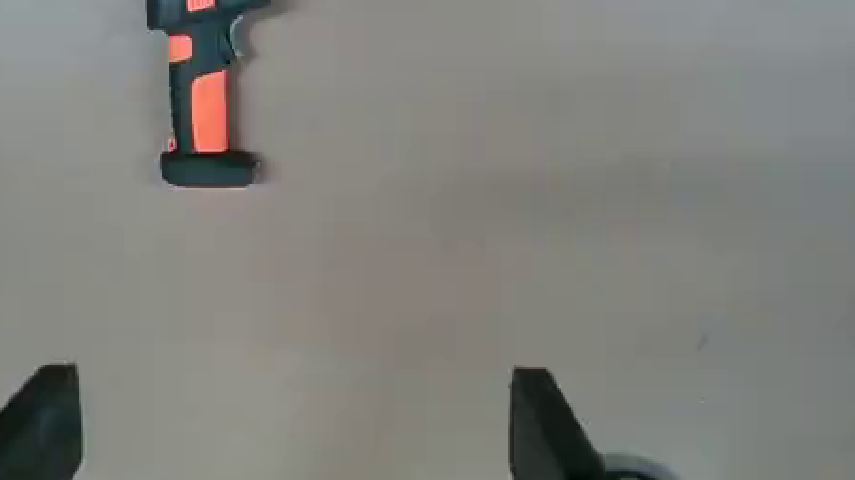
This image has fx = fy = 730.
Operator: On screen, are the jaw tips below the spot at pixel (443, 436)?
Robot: Nope.
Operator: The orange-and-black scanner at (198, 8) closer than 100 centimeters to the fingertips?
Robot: Yep.
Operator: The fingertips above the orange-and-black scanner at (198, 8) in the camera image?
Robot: Nope.
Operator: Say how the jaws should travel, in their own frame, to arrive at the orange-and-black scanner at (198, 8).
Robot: Left 10.6 centimeters, up 10.1 centimeters and forward 41.6 centimeters.
